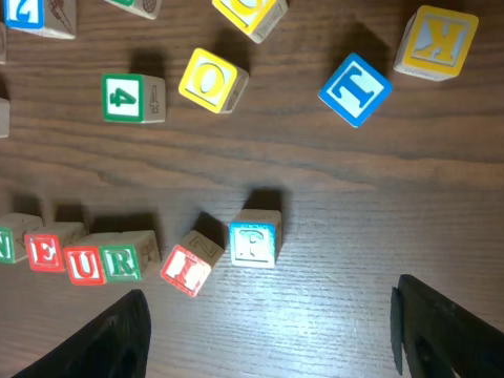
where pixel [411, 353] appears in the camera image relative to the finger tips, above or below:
below
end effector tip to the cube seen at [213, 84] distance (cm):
14.8
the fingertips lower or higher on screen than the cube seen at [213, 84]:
lower
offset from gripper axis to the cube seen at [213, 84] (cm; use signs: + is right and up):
-3.0, 4.2
